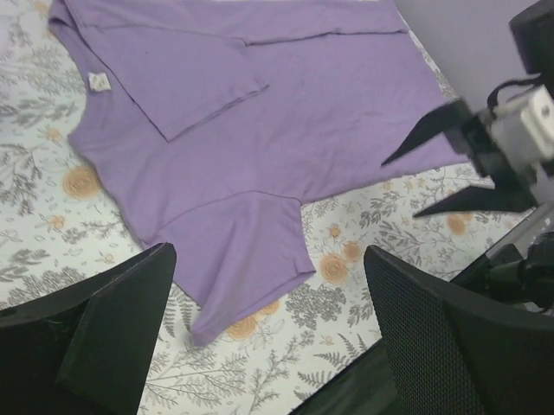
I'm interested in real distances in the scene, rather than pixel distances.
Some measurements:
<question>How much distance lies between the spot at pixel x=337, y=123 and the spot at pixel x=231, y=240, point to point? Round it.</question>
<answer>The real-world distance between the spot at pixel x=337, y=123 and the spot at pixel x=231, y=240 is approximately 27 cm.</answer>
<question>Which one is closer up, the spot at pixel x=319, y=318 or the spot at pixel x=338, y=60?</question>
<answer>Comparing the spot at pixel x=319, y=318 with the spot at pixel x=338, y=60, the nearer to the camera is the spot at pixel x=319, y=318.</answer>
<question>Guess how far the spot at pixel x=337, y=123 is from the lens. Round it.</question>
<answer>In this image, the depth of the spot at pixel x=337, y=123 is roughly 55 cm.</answer>
<question>Check: the spot at pixel x=231, y=240 nearer than 20 cm to camera? Answer yes or no.</question>
<answer>no</answer>
<question>How far back from the lens is the spot at pixel x=61, y=336? Round it.</question>
<answer>From the lens, the spot at pixel x=61, y=336 is about 7 cm away.</answer>
